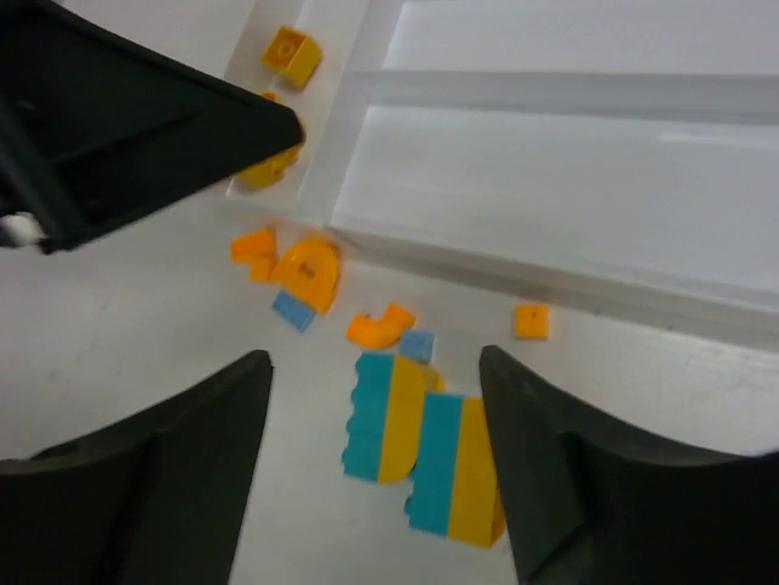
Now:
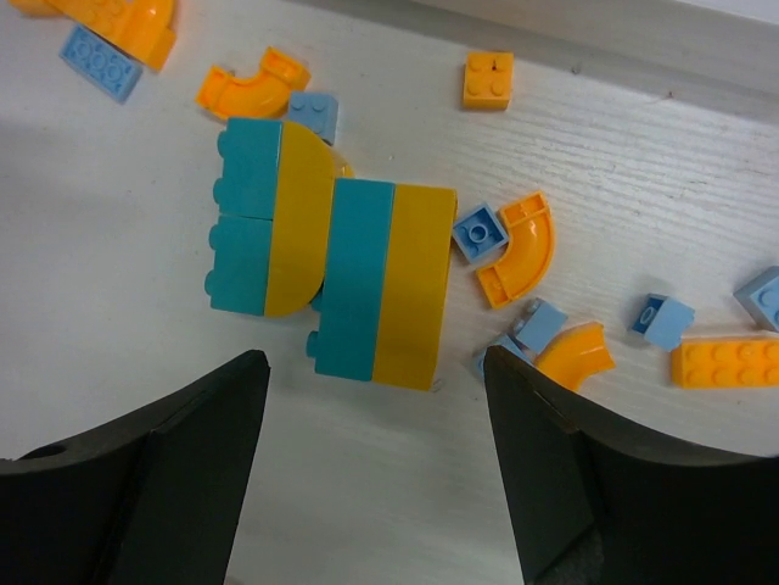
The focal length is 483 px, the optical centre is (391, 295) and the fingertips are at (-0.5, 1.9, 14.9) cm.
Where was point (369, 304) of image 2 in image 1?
[446, 478]
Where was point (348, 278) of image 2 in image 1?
[433, 459]
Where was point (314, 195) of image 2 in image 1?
[411, 403]
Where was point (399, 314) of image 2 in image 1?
[466, 489]
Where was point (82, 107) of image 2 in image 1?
[279, 336]
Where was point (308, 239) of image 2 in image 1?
[407, 432]
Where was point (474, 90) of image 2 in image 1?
[521, 329]
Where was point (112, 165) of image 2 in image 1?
[292, 372]
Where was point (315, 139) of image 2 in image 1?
[413, 367]
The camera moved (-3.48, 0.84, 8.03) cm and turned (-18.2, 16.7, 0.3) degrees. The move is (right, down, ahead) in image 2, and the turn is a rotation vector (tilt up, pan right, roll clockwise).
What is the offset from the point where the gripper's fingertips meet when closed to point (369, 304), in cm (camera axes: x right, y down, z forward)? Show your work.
Match in image 1: (446, 478)
Lens distortion: small
With the camera's turn undone = (446, 478) rotated by (18.2, -16.7, -0.3) degrees = (304, 317)
Shift in x = 304 - 369 = -65 px
Pixels from centre = 304 - 391 = -87 px
Depth = (focal length * move right - pixels from centre * move ahead) / shift = (483 * (-3.48) - (-87) * 8.03) / (-65) = (-1680.84 - (-698.61)) / (-65) = -982.23 / (-65) = 15.1 cm
Right of the camera = (x - centre x) * depth / focal length = (369 - 391) * 15.1 / 483 = -0.7 cm
Down from the camera = (y - centre y) * depth / focal length = (304 - 295) * 15.1 / 483 = 0.3 cm
Offset = (right, down, depth) - fingertips = (-0.7, 0.3, 15.1) - (-0.5, 1.9, 14.9) = (-0.2, -1.6, 0.2) cm
Between the fingers? maybe
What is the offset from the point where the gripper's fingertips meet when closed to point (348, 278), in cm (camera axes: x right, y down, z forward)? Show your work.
Match in image 1: (433, 459)
Lens distortion: small
With the camera's turn undone = (433, 459) rotated by (18.2, -16.7, -0.3) degrees = (292, 300)
Shift in x = 292 - 348 = -56 px
Pixels from centre = 292 - 391 = -99 px
Depth = (focal length * move right - pixels from centre * move ahead) / shift = (483 * (-3.48) - (-99) * 8.03) / (-56) = (-1680.84 - (-794.97)) / (-56) = -885.87 / (-56) = 15.8 cm
Right of the camera = (x - centre x) * depth / focal length = (348 - 391) * 15.8 / 483 = -1.4 cm
Down from the camera = (y - centre y) * depth / focal length = (278 - 295) * 15.8 / 483 = -0.6 cm
Offset = (right, down, depth) - fingertips = (-1.4, -0.6, 15.8) - (-0.5, 1.9, 14.9) = (-0.9, -2.5, 0.9) cm
Between the fingers? no
